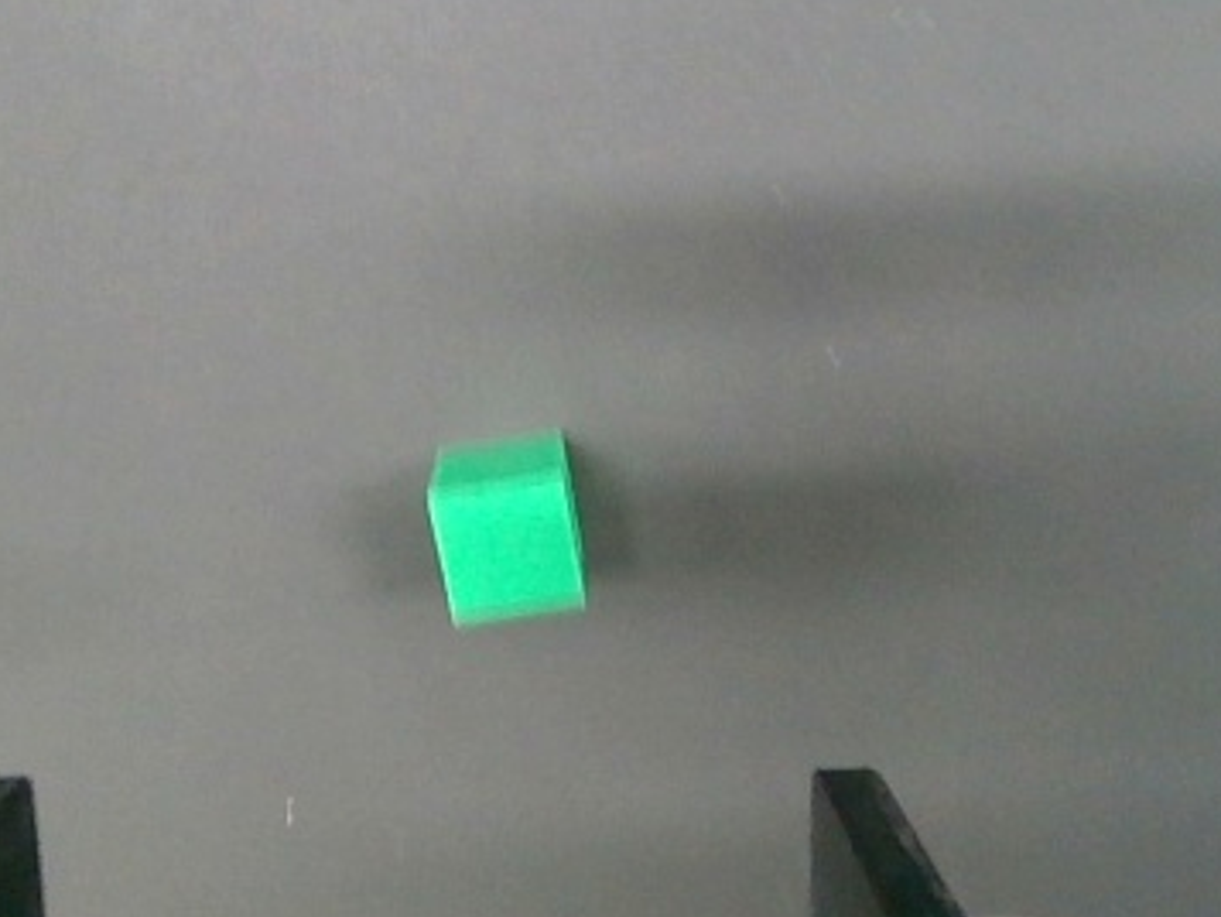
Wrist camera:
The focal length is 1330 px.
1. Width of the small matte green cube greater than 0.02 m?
yes
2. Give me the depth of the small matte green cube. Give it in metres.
0.338 m
